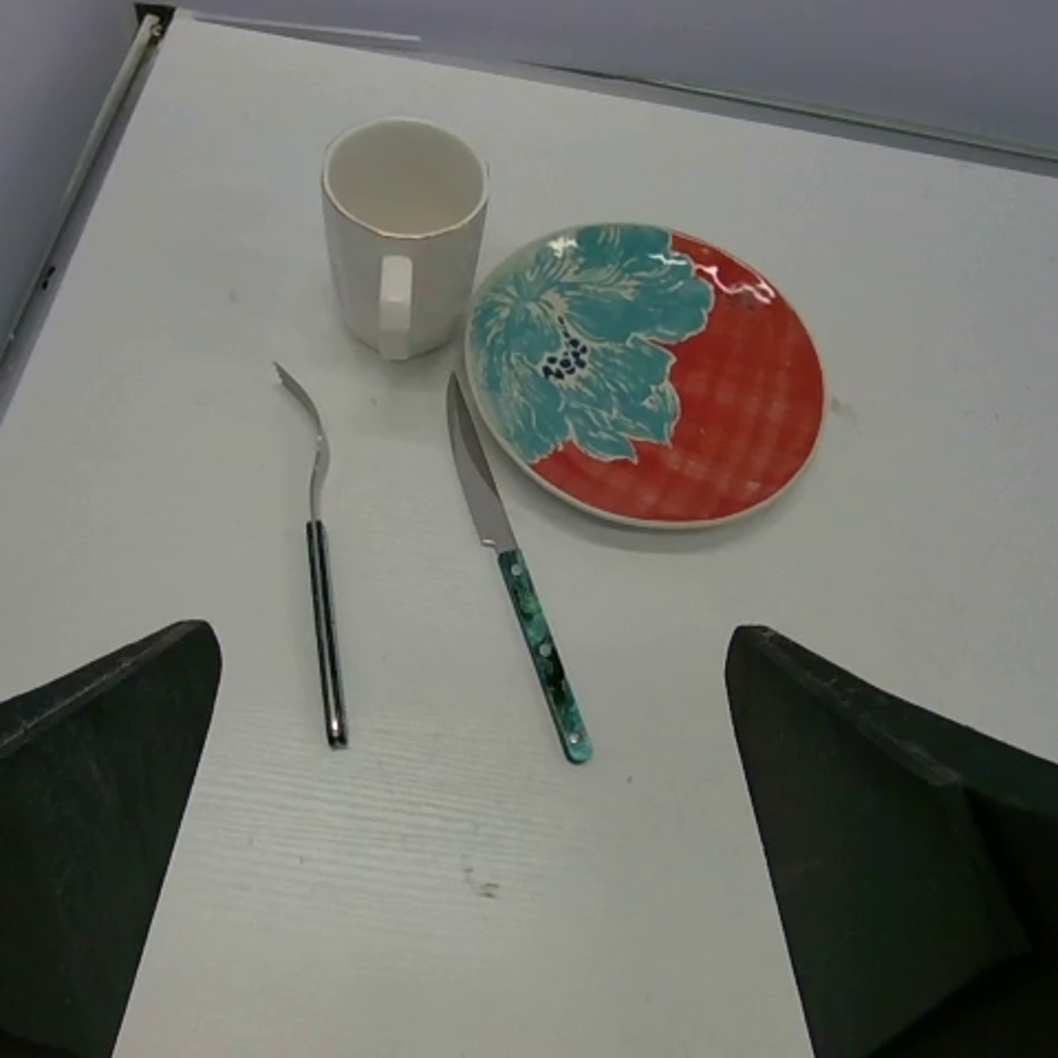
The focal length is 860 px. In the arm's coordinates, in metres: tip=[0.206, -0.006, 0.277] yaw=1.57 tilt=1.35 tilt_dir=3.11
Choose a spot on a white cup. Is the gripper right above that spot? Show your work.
White cup: at (404, 181)
Spot straight below the gripper: (417, 848)
Offset right in the picture ≈ -0.027 m
Offset up in the picture ≈ 0.322 m
Picture right, in the arm's axes = (cos(yaw), sin(yaw)) = (cos(1.57), sin(1.57)) = (0.001, 1.000)
Picture up, in the arm's axes = (-sin(yaw), cos(yaw)) = (-1.000, 0.001)
Move = offset right * picture right + offset up * picture up = -0.027 * (0.001, 1.000) + 0.322 * (-1.000, 0.001) = (-0.322, -0.027) m
Target = tip + move = (0.206, -0.006) + (-0.322, -0.027) = (-0.116, -0.033) m
Length of the move = sqrt((-0.322)^2 + (-0.027)^2) = 0.323 m
Lined up (within 0.02 m)? 0.323 >= 0.02, so no
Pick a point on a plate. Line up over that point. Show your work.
Plate: at (649, 375)
Spot straight below the gripper: (417, 848)
Offset right in the picture ≈ 0.123 m
Offset up in the picture ≈ 0.268 m
Picture right, in the arm's axes = (cos(yaw), sin(yaw)) = (cos(1.57), sin(1.57)) = (0.001, 1.000)
Picture up, in the arm's axes = (-sin(yaw), cos(yaw)) = (-1.000, 0.001)
Move = offset right * picture right + offset up * picture up = 0.123 * (0.001, 1.000) + 0.268 * (-1.000, 0.001) = (-0.268, 0.123) m
Target = tip + move = (0.206, -0.006) + (-0.268, 0.123) = (-0.062, 0.117) m
Length of the move = sqrt((-0.268)^2 + 0.123^2) = 0.295 m
Lined up before moving (within 0.02 m)? 0.295 >= 0.02, so no
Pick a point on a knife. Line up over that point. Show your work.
Knife: at (486, 508)
Spot straight below the gripper: (417, 848)
Offset right in the picture ≈ 0.028 m
Offset up in the picture ≈ 0.177 m
Picture right, in the arm's axes = (cos(yaw), sin(yaw)) = (cos(1.57), sin(1.57)) = (0.001, 1.000)
Picture up, in the arm's axes = (-sin(yaw), cos(yaw)) = (-1.000, 0.001)
Move = offset right * picture right + offset up * picture up = 0.028 * (0.001, 1.000) + 0.177 * (-1.000, 0.001) = (-0.177, 0.028) m
Target = tip + move = (0.206, -0.006) + (-0.177, 0.028) = (0.029, 0.022) m
Length of the move = sqrt((-0.177)^2 + 0.028^2) = 0.179 m
Lined up before moving (within 0.02 m)? 0.179 >= 0.02, so no
